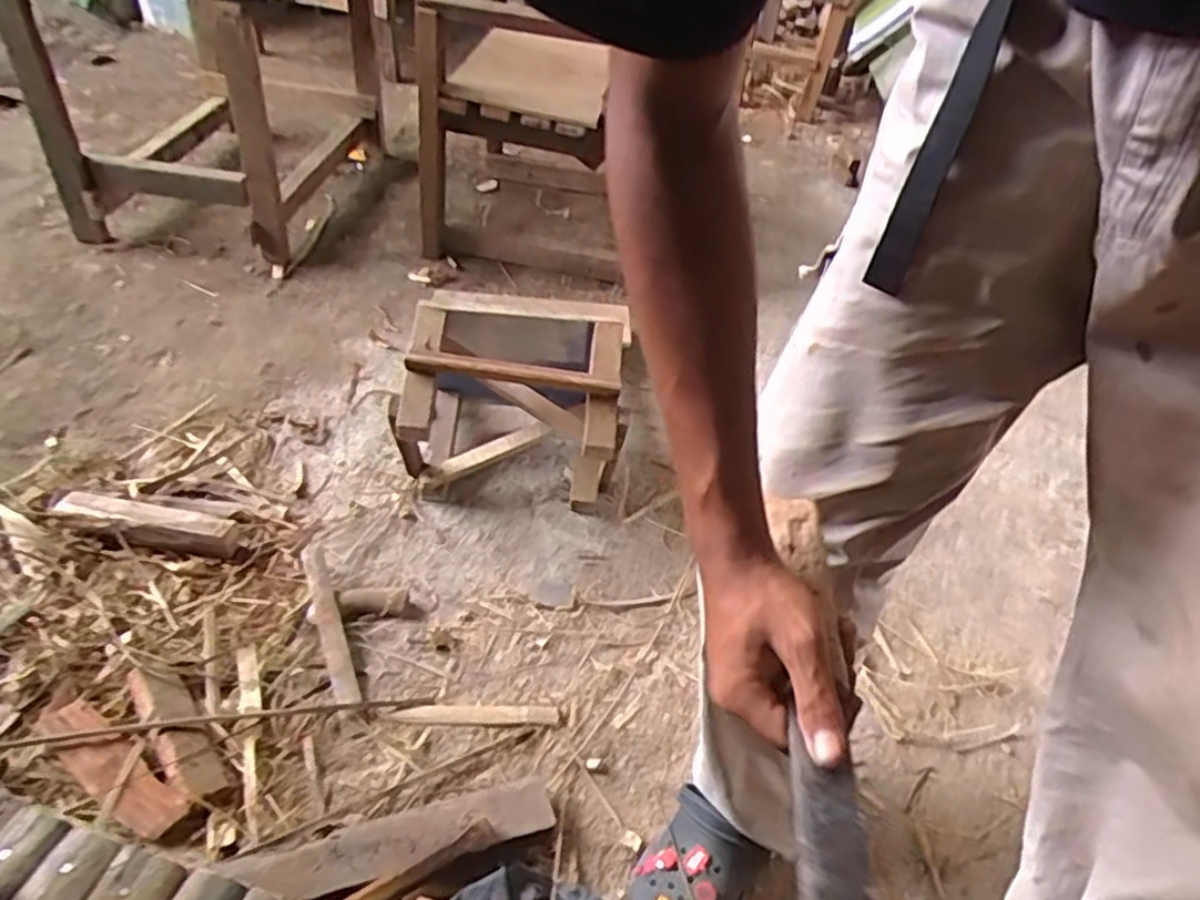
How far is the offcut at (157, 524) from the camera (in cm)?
107.8
